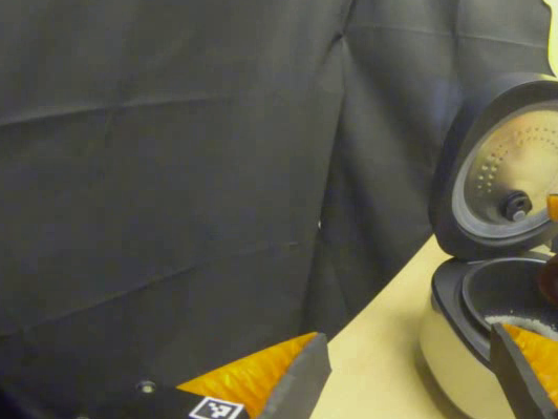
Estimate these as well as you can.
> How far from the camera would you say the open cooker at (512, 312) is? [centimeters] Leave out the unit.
38.2
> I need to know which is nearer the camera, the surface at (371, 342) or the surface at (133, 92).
surface at (371, 342)
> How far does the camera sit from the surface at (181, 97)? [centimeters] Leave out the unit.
62.6
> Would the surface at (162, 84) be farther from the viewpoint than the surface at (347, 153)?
No.
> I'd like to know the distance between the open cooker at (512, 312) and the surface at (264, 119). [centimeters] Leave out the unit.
67.9
